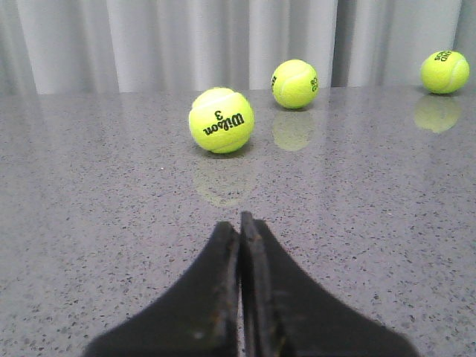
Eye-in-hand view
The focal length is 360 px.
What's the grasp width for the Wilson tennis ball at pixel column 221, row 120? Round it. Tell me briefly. It's about 0.07 metres across.
